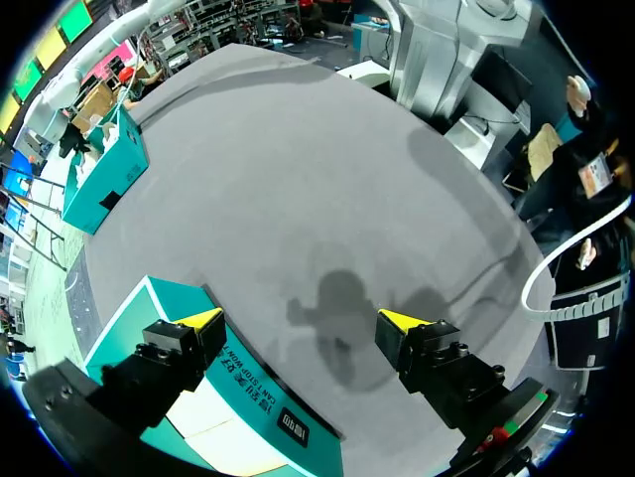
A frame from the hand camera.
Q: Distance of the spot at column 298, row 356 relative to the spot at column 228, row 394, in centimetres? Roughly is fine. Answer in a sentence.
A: A straight line from the spot at column 228, row 394 to the spot at column 298, row 356 would be 14 centimetres long.
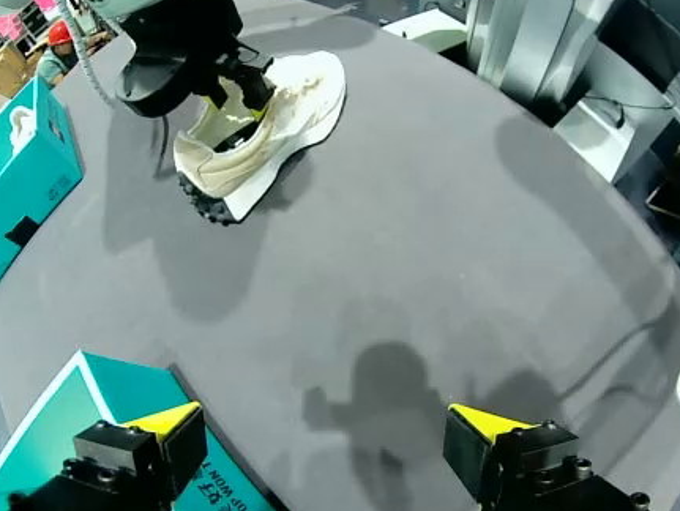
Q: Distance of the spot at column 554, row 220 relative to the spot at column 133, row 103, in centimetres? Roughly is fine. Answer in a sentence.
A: A straight line from the spot at column 133, row 103 to the spot at column 554, row 220 would be 46 centimetres long.
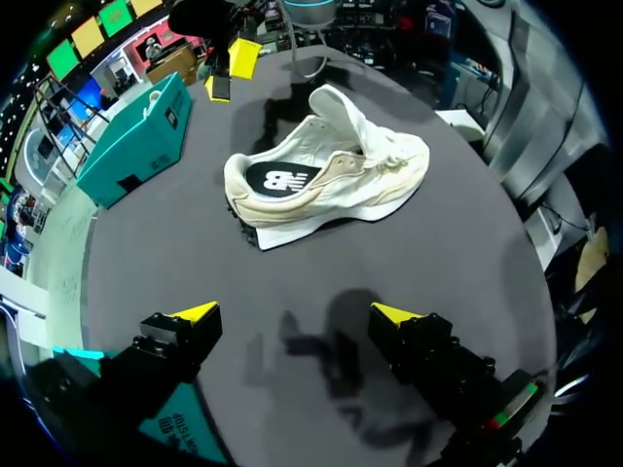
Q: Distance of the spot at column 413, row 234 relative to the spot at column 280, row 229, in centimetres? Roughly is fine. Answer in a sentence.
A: A straight line from the spot at column 280, row 229 to the spot at column 413, row 234 would be 17 centimetres long.
